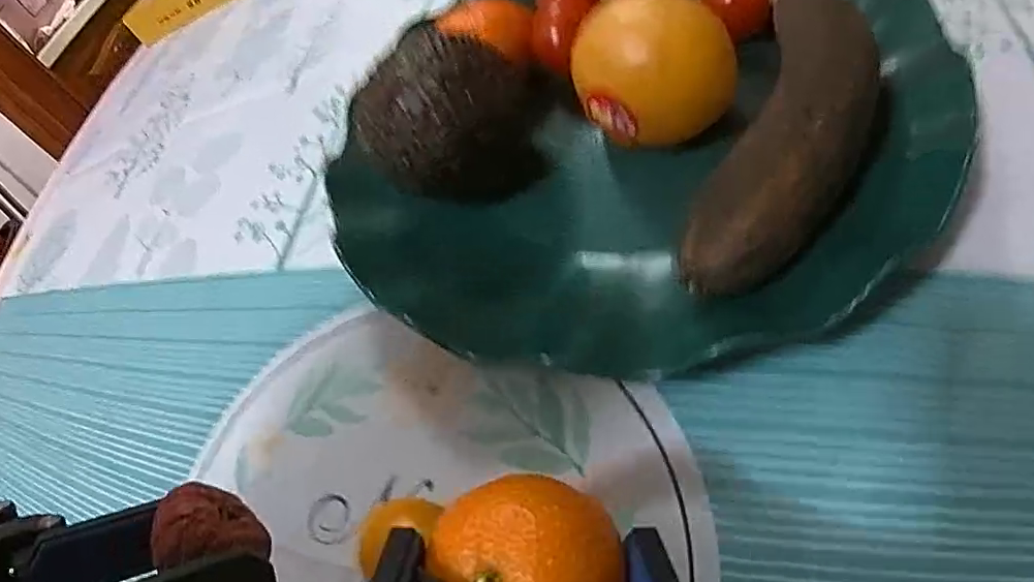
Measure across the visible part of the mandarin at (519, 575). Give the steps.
Real span ≈ 3.6 cm
Opposite edges: (429, 575), (624, 575)
Span in pixels = 624 - 429 = 195 px
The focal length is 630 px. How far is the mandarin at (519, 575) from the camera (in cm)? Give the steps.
Depth = focal length * real span / span in pixels = 630 * 3.6 / 195 = 11.6 cm
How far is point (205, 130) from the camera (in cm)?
36.2
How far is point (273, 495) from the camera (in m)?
0.211
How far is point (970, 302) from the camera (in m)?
0.149
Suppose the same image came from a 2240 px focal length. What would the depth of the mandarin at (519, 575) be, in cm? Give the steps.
Depth = focal length * real span / span in pixels = 2240 * 3.6 / 195 = 41.4 cm
